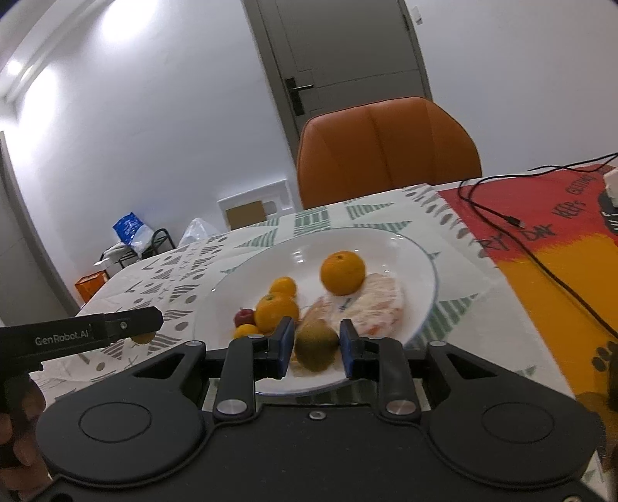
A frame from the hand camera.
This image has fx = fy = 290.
Tell me if the spot at pixel column 270, row 19 is beyond 3 metres from the camera. Yes or no? -> No.
Depth reading at the spot at pixel column 483, row 240, in metres? Just the number. -> 0.294
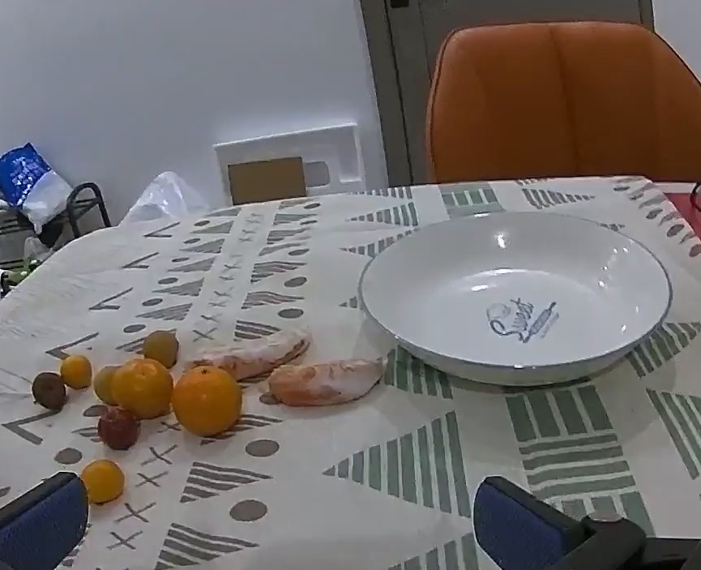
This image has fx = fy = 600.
Tell me if the spot at pixel column 421, row 459 is beyond 0.17 metres from the camera. Yes or no? -> Yes.
Depth reading at the spot at pixel column 12, row 218, in metres? Just the number. -> 1.944
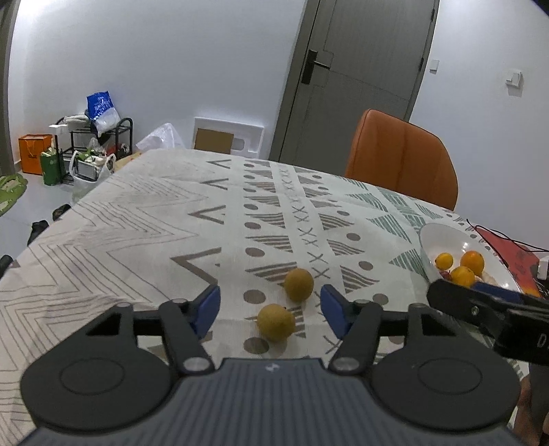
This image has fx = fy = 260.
Tell me if the spot at pixel column 190, row 53 is beyond 0.9 metres from the camera. Yes or no? -> Yes.
Depth reading at the spot at pixel column 289, row 96, in metres? Just the number. -> 1.462
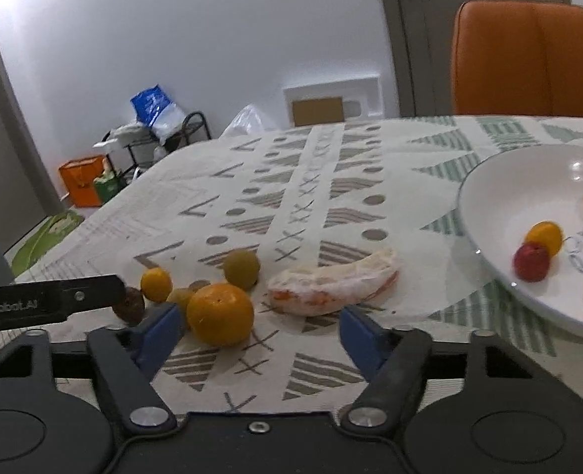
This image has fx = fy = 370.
Tell me if the spot at pixel column 135, row 135 is beyond 1 metre from the camera. Yes or no? -> Yes.
Depth reading at the spot at pixel column 413, row 303, in metres? Just the number. -> 0.213
